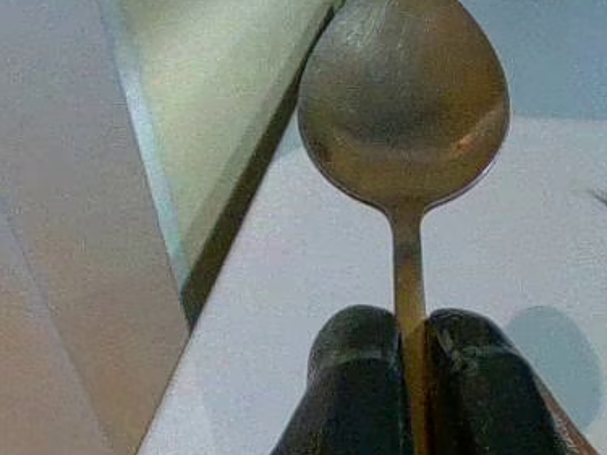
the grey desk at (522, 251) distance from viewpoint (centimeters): 30
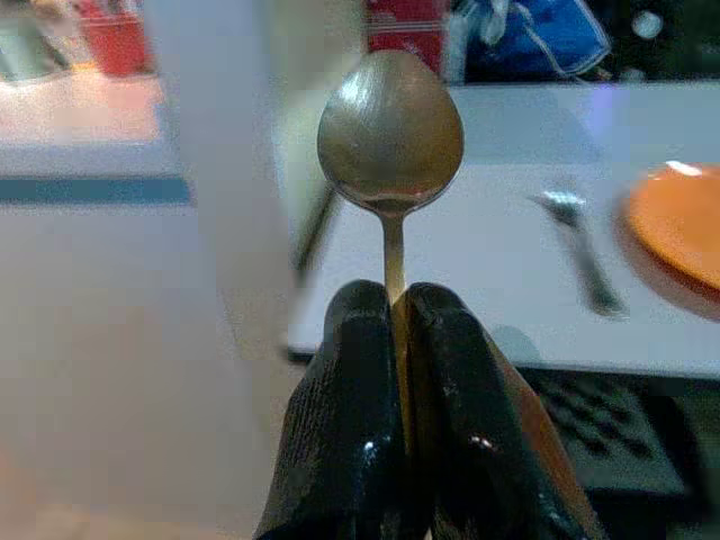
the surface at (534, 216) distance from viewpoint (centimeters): 40
